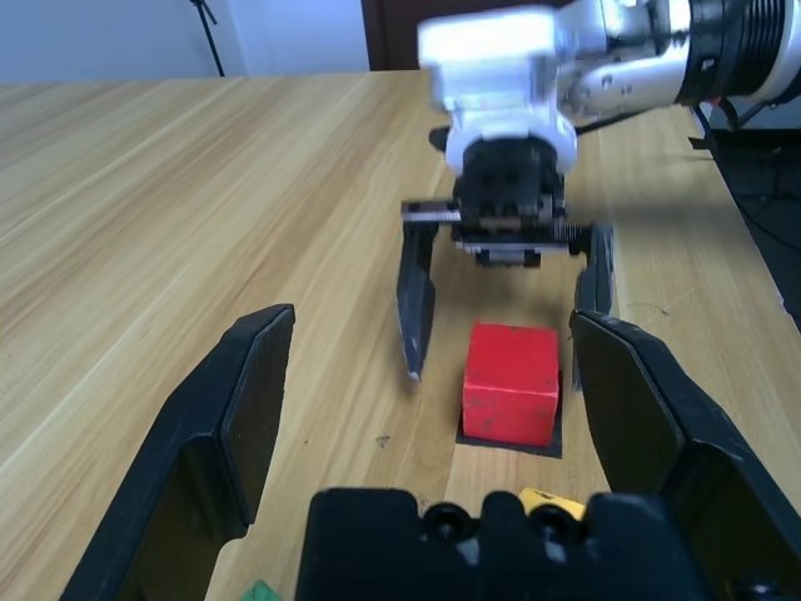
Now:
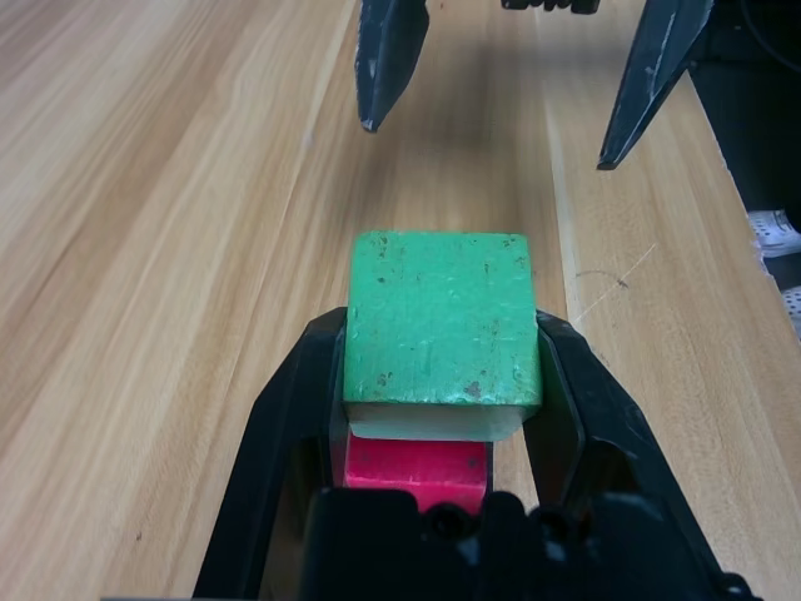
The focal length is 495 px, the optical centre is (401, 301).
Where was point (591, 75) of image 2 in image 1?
[644, 178]
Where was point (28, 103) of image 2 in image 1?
[225, 188]
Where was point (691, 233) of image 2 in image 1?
[723, 283]
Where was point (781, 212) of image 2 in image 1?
out of view
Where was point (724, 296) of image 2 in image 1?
[748, 325]
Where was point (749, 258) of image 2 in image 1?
[770, 302]
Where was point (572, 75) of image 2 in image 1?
[629, 178]
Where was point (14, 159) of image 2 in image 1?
[217, 221]
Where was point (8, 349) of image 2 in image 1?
[217, 330]
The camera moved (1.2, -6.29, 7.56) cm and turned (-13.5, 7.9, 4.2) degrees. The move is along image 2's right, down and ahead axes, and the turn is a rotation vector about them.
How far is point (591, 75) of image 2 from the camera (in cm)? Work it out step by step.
Match in image 1: (644, 178)
Lens distortion: small
Corrected for the turn = (644, 178) rotated by (13.5, -7.9, -4.2) degrees = (568, 39)
Shift in y = 39 - 75 = -36 px
Pixels from centre = 39 - 301 = -262 px
Depth = (focal length * move down - pixels from centre * move ahead) / shift = (495 * (-6.29) - (-262) * 7.56) / (-36) = (-3113.55 - (-1980.72)) / (-36) = -1132.83 / (-36) = 31.5 cm
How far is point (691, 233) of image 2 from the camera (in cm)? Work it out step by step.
Match in image 1: (723, 283)
Lens distortion: small
Corrected for the turn = (723, 283) rotated by (13.5, -7.9, -4.2) degrees = (638, 148)
Shift in y = 148 - 233 = -85 px
Pixels from centre = 148 - 301 = -153 px
Depth = (focal length * move down - pixels from centre * move ahead) / shift = (495 * (-6.29) - (-153) * 7.56) / (-85) = (-3113.55 - (-1156.68)) / (-85) = -1956.87 / (-85) = 23.0 cm
